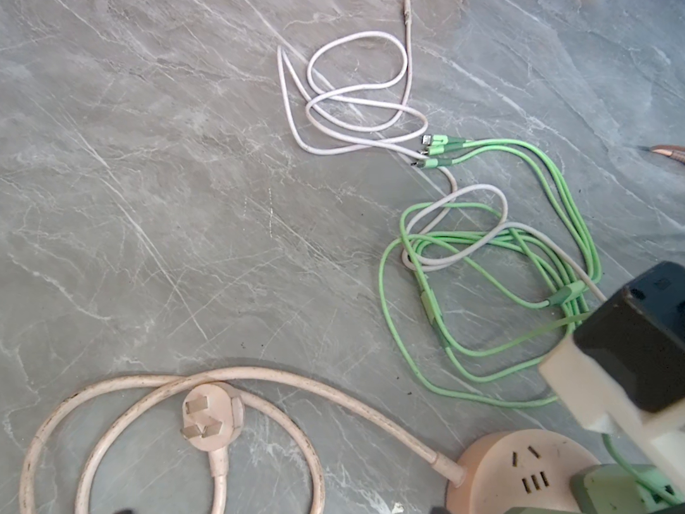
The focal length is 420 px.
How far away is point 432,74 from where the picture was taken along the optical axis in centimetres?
42.7

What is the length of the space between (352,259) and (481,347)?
11.0 centimetres

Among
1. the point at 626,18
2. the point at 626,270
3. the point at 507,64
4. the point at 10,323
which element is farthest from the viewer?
the point at 626,18

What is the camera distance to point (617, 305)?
140 millimetres

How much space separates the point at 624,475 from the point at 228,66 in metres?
0.39

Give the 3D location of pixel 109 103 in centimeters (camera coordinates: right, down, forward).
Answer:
(-19.1, -11.6, 33.3)

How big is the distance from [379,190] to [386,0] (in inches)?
8.51

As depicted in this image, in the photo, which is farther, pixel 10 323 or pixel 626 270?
pixel 626 270

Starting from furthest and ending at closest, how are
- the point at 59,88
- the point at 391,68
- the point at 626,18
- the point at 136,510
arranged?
1. the point at 626,18
2. the point at 391,68
3. the point at 59,88
4. the point at 136,510

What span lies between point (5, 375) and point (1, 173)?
0.14 metres

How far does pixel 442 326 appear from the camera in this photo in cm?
30.1

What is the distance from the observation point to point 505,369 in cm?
31.1

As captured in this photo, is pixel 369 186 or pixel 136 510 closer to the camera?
pixel 136 510

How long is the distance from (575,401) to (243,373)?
17.6 centimetres

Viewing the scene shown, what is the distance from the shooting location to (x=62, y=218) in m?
0.28

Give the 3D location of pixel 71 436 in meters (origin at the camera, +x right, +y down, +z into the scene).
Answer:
(-0.164, 0.101, 0.230)

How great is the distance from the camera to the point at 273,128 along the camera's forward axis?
14.14 inches

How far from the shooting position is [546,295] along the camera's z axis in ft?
1.15

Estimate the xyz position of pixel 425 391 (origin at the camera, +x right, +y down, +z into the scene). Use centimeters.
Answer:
(5.4, 8.7, 29.5)

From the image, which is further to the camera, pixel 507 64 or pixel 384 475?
pixel 507 64

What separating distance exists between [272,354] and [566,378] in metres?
0.18

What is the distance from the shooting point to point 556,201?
394mm

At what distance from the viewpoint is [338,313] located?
11.96 inches
